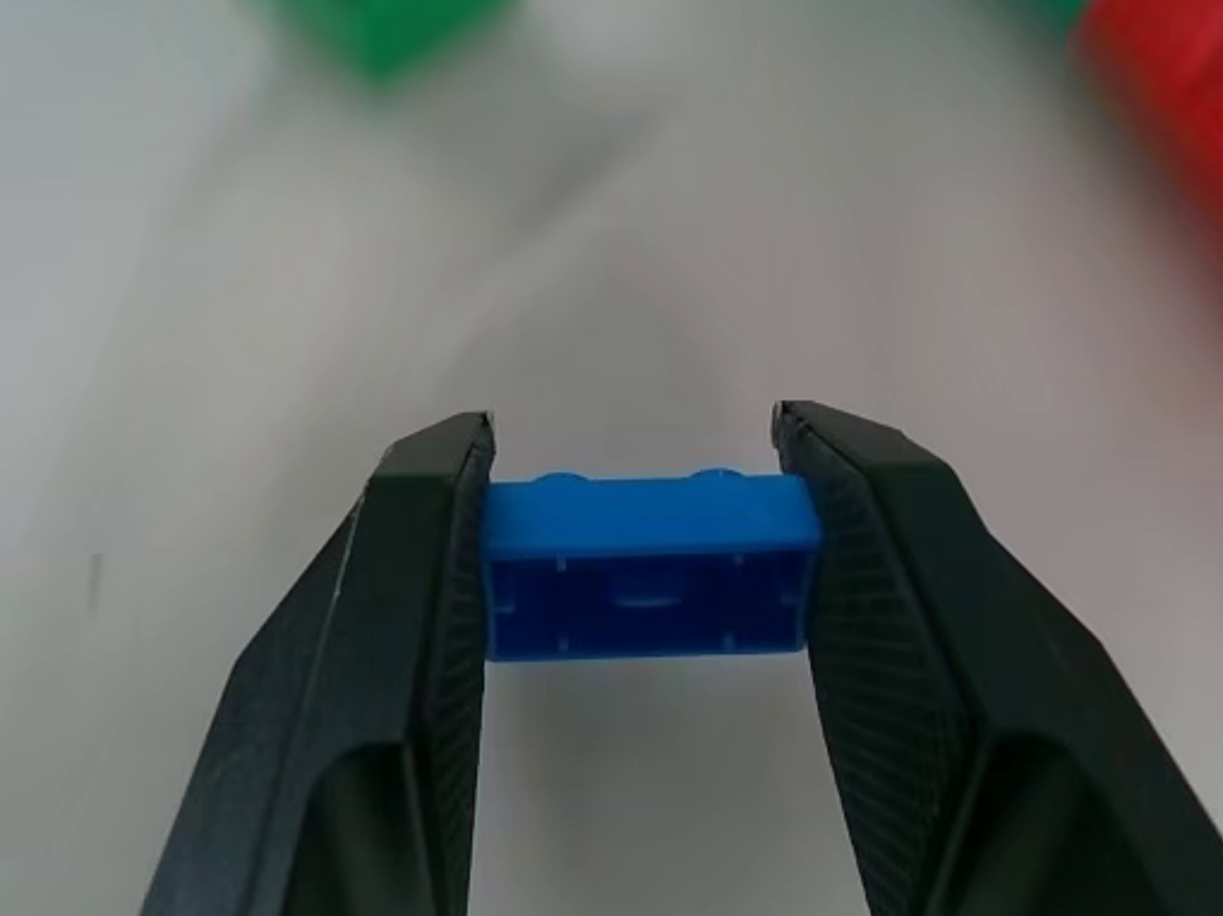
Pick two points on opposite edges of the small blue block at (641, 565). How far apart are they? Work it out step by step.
Physical span: about 2.8 cm
Opposite edges: (488, 568), (812, 563)
Span in pixels = sqrt((812 - 488)^2 + (568 - 563)^2) = 324 px
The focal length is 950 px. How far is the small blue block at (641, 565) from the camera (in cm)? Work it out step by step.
Distance = focal length * physical span / span in pixels = 950 * 2.8 / 324 = 8.2 cm
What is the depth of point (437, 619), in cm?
6.5
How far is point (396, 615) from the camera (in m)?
0.07
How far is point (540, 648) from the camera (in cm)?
8.9
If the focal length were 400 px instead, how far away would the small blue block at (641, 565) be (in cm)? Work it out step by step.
Distance = focal length * physical span / span in pixels = 400 * 2.8 / 324 = 3.5 cm
